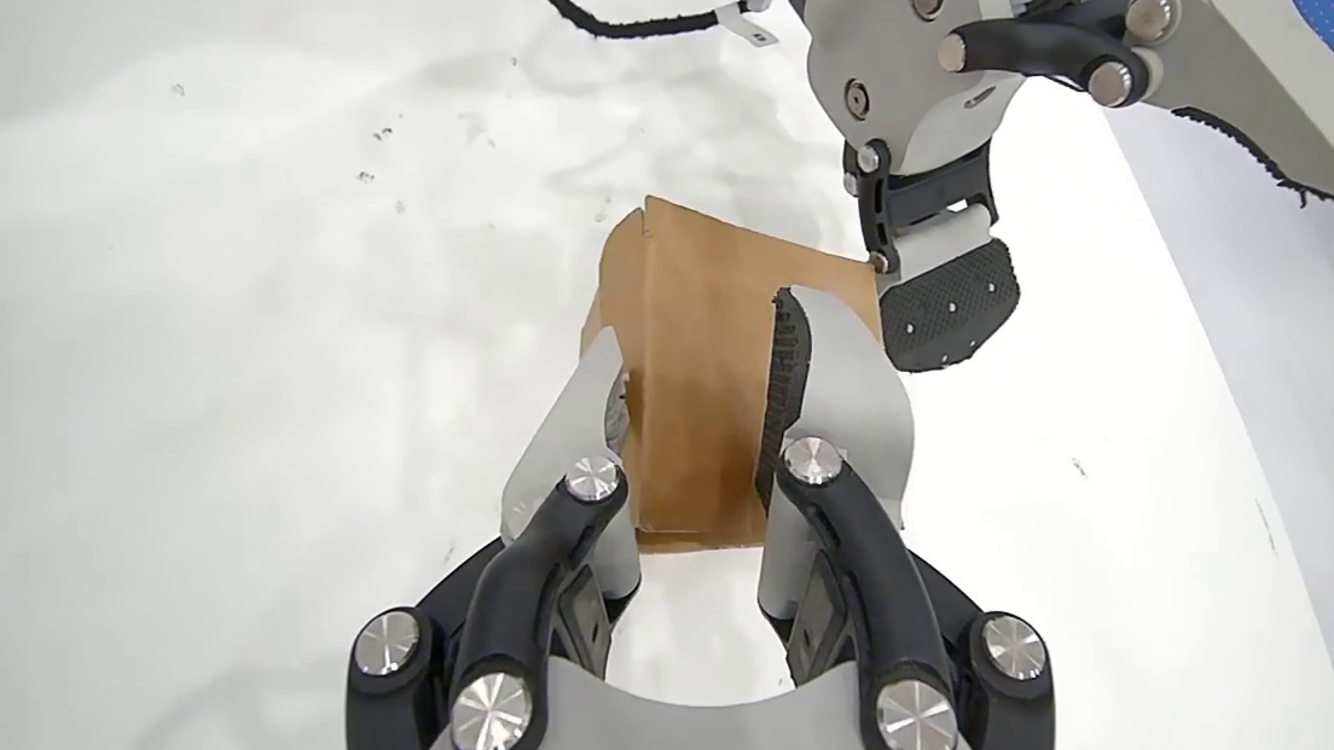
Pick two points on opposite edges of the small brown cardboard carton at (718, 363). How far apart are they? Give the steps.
Physical size ≈ 7.6 cm
Endpoints: (660, 551), (759, 233)
Size in pixels = √((759 − 660)² + (551 − 233)²) = 333 px
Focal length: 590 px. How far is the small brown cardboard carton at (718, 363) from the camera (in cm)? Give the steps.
Distance from the camera = focal length × physical size ÷ size in pixels = 590 × 7.6 ÷ 333 = 13.5 cm
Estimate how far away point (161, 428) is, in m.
0.182
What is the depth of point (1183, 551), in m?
0.298
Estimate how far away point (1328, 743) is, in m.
0.292
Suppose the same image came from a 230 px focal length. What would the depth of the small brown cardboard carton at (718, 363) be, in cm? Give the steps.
Distance from the camera = focal length × physical size ÷ size in pixels = 230 × 7.6 ÷ 333 = 5.2 cm
